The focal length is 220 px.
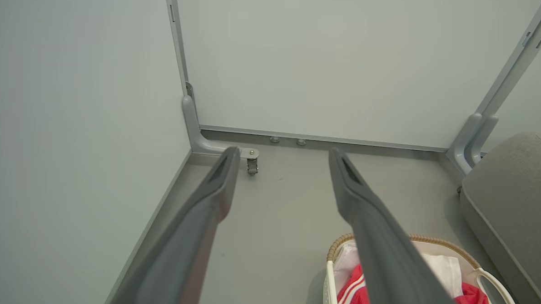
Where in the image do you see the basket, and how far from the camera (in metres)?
(423, 240), 0.402 metres

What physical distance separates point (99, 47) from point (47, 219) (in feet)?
0.701

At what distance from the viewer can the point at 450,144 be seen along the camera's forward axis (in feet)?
2.391

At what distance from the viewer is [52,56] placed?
22.2 centimetres

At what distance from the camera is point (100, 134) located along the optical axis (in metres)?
0.304

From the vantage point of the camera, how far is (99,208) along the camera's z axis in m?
0.316

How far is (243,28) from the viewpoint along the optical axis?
1.767 ft

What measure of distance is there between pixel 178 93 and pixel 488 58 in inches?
31.89

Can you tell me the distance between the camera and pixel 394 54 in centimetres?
56.1

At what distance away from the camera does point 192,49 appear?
57.5 cm

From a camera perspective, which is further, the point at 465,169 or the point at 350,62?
the point at 465,169

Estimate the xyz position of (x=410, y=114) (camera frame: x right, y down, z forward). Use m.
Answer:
(0.436, -0.117, 0.669)

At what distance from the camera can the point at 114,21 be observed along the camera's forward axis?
29.6cm

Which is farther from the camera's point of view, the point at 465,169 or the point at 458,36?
the point at 465,169

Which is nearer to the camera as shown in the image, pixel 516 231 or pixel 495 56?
pixel 516 231

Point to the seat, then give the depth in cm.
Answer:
[523, 191], 40.4 cm

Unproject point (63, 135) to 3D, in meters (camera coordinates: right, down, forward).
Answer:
(-0.234, -0.018, 0.250)

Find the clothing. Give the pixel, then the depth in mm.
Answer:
(356, 295), 358 mm

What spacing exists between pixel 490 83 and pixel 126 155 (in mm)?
921

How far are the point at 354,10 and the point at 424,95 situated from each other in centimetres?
33.0
